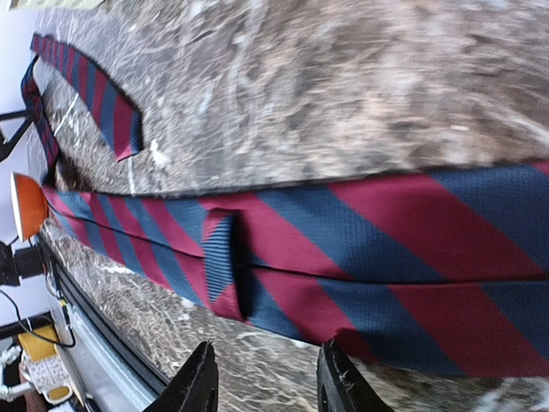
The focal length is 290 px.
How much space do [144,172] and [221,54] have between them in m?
0.086

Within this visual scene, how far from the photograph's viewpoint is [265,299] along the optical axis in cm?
10.9

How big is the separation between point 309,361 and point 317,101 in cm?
9.9

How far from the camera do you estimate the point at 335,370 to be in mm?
73

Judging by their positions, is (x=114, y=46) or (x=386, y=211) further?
(x=114, y=46)

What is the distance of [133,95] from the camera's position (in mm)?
161

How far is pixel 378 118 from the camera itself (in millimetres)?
79

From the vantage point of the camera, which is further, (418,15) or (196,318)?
(196,318)

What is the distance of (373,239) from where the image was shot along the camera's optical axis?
81 mm

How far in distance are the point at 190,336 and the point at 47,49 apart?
18.14 inches

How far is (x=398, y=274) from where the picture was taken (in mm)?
78

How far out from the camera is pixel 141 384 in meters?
0.242

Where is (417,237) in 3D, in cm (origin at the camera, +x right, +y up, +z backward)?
(4.1, -0.8, -7.3)

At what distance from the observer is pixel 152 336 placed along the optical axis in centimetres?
19.7

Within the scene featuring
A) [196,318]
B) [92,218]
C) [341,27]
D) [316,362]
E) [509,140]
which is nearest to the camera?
[509,140]

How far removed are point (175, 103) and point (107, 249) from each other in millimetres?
136

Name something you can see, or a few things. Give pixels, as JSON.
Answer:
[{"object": "tie", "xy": [386, 249]}]

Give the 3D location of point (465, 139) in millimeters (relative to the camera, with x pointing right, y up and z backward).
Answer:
(53, 18, -64)
